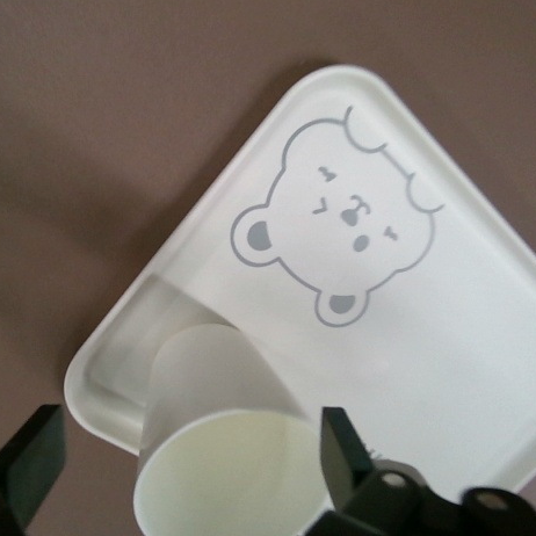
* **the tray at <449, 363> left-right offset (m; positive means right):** 0.151
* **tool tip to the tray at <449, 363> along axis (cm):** 11.1
